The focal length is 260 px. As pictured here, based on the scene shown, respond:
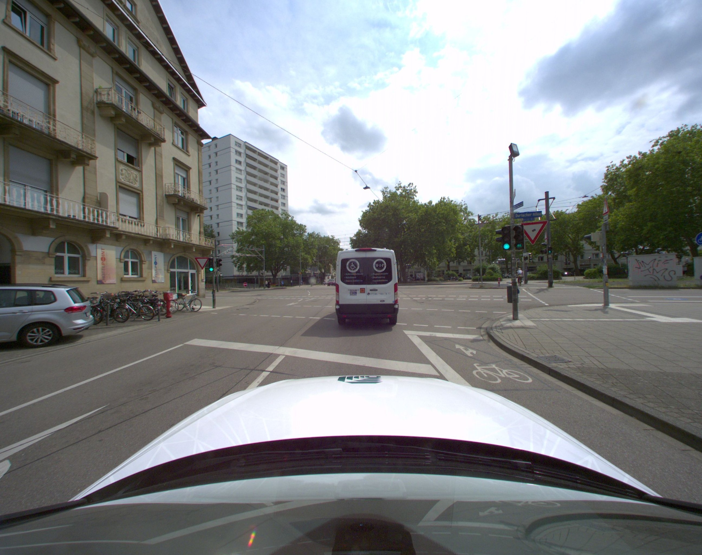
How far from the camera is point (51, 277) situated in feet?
40.9

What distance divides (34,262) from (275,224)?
5737cm

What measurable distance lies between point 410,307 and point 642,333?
791cm

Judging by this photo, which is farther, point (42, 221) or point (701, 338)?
point (42, 221)

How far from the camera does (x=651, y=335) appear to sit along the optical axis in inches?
217

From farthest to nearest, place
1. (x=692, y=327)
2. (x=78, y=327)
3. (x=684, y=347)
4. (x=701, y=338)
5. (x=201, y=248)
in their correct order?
(x=201, y=248) > (x=78, y=327) > (x=692, y=327) > (x=701, y=338) > (x=684, y=347)

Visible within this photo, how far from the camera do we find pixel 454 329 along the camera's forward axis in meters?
7.64

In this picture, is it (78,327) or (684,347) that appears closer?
(684,347)

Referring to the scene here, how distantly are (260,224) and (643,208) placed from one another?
7447 cm

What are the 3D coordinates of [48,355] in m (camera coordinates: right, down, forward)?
(-7.52, 1.91, 6.42)

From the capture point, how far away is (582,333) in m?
6.08

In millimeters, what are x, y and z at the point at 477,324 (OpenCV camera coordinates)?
(3942, 1540, 8509)

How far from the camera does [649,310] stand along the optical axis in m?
9.07

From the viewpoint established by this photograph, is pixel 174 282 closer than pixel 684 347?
No

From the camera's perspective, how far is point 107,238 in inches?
605

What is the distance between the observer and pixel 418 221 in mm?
47619

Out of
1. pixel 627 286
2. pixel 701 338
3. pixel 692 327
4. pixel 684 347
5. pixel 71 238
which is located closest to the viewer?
pixel 684 347

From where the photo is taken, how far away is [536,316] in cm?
939

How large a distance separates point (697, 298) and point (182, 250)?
105 feet

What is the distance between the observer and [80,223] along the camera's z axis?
13.0 meters

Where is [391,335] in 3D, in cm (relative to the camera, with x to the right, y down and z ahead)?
(98, 162, 727)

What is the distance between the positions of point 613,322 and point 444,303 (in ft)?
22.8

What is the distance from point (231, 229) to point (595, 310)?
84.5 metres
